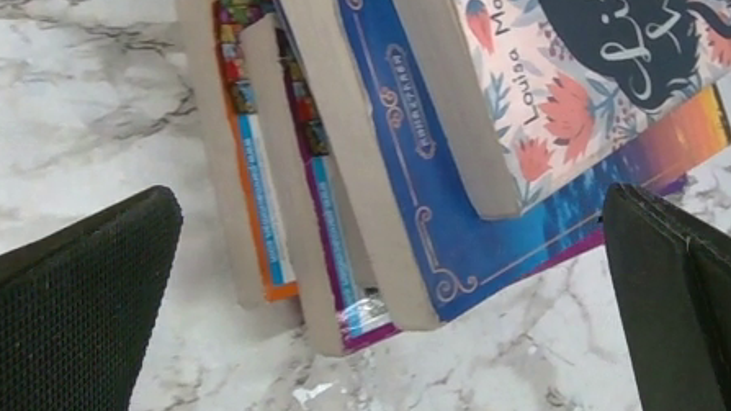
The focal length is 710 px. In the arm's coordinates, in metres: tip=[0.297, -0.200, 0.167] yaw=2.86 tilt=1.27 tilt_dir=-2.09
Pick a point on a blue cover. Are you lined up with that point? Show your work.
Blue cover: at (476, 254)
Going straight down, the gripper lands at: (152, 264)
Offset right in the image: about 0.078 m
Offset up in the image: about 0.000 m
Image right, in the arm's axes = (cos(yaw), sin(yaw)) = (cos(2.86), sin(2.86)) = (-0.961, 0.278)
Image up, in the arm's axes = (-sin(yaw), cos(yaw)) = (-0.278, -0.961)
Move = offset right * image right + offset up * image up = 0.078 * (-0.961, 0.278) + 0.000 * (-0.278, -0.961) = (-0.075, 0.022) m
New position = tip + move = (0.297, -0.200) + (-0.075, 0.022) = (0.222, -0.178) m
Distance to move = sqrt((-0.075)^2 + 0.022^2) = 0.078 m
Lined up (within 0.02 m)? 0.078 >= 0.02, so no
